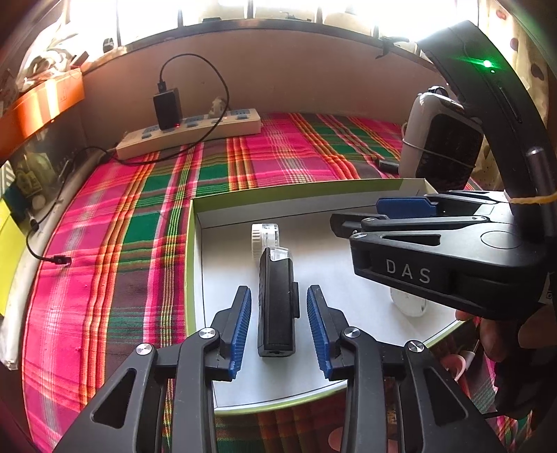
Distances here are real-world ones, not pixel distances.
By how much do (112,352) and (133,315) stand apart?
0.036m

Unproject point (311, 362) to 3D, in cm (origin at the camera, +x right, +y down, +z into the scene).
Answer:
(2.0, 7.7, 11.4)

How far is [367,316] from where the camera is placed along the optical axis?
5.28 inches

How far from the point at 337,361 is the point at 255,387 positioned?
6.6cm

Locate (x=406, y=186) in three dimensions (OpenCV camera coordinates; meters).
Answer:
(0.136, -0.053, 0.194)

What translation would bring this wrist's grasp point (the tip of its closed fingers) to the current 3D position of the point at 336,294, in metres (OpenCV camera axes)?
(0.041, 0.006, 0.015)

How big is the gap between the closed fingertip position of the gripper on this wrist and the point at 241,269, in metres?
0.038

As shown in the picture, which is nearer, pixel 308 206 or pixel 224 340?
pixel 224 340

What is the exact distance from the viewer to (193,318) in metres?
0.104

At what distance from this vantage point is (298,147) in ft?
0.954

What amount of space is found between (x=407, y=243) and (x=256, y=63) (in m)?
0.430

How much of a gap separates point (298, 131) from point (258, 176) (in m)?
0.162

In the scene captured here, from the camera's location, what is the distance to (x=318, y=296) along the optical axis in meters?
0.105

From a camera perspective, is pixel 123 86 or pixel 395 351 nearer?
pixel 395 351

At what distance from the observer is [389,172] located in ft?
0.864

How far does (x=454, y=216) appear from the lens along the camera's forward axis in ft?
0.355

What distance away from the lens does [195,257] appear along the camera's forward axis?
5.51 inches

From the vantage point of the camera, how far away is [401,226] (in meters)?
0.090

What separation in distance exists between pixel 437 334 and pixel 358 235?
11.7 cm

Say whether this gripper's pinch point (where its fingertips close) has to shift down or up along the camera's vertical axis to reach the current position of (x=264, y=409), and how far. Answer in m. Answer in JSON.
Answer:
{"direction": "down", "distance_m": 0.038}

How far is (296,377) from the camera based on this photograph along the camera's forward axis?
4.26 inches

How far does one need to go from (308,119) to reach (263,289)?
38.1 centimetres

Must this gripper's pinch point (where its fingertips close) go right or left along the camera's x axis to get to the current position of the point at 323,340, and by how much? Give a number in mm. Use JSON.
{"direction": "right", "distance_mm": 18}

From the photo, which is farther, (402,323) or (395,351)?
(402,323)

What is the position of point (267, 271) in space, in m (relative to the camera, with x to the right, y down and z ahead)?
(-0.006, 0.020, 0.125)

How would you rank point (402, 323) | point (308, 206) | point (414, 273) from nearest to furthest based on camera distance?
1. point (414, 273)
2. point (402, 323)
3. point (308, 206)

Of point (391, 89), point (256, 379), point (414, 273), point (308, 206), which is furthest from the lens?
point (391, 89)
